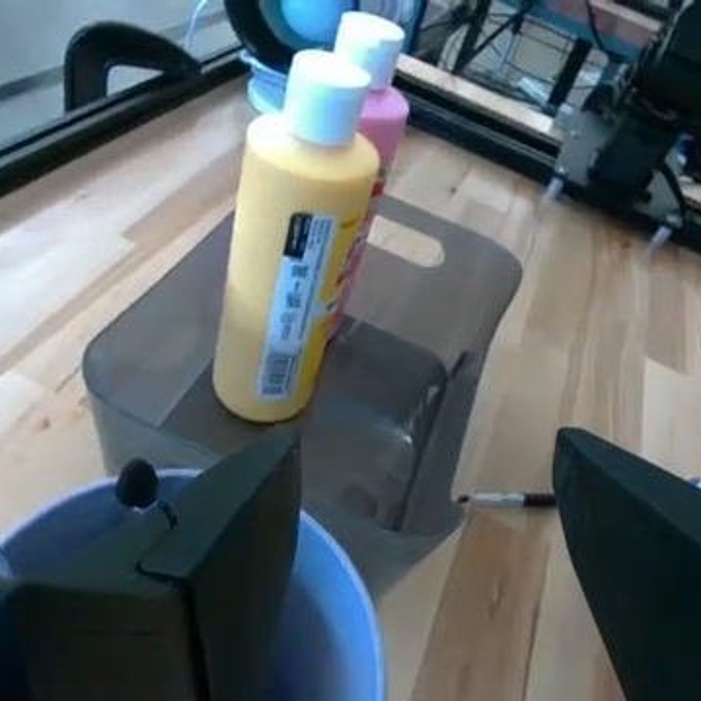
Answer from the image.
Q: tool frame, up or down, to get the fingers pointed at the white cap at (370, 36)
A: up
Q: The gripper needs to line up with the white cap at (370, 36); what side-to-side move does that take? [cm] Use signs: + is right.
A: -1
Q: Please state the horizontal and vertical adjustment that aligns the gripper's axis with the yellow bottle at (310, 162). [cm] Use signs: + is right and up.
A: (-3, 4)
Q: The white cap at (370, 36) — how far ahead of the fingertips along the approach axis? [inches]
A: 7
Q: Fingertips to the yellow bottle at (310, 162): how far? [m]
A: 0.14
